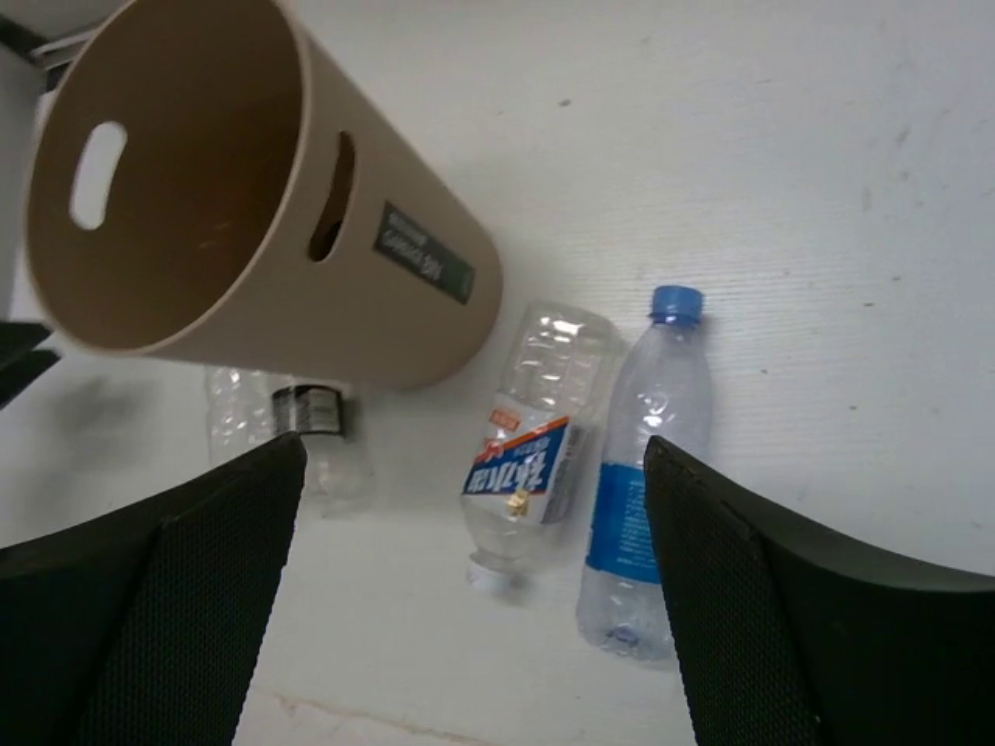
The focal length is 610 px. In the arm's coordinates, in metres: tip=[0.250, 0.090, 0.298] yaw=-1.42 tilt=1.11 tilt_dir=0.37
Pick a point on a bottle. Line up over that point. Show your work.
Bottle: pixel (557, 369)
Spot straight below the gripper: (661, 476)
Gap right in the image ≈ -0.067 m
Gap up in the image ≈ 0.075 m
Image right, in the arm's axes = (cos(yaw), sin(yaw)) = (cos(-1.42), sin(-1.42)) = (0.150, -0.989)
Image up, in the arm's axes = (-sin(yaw), cos(yaw)) = (0.989, 0.150)
Move = gap right × image right + gap up × image up = -0.067 × (0.150, -0.989) + 0.075 × (0.989, 0.150) = (0.064, 0.078) m
New position = tip + move = (0.250, 0.090) + (0.064, 0.078) = (0.314, 0.168) m
Length of the move = √(0.064² + 0.078²) = 0.101 m
Lined up before moving (within 0.02 m)? 0.101 ≥ 0.02, so no
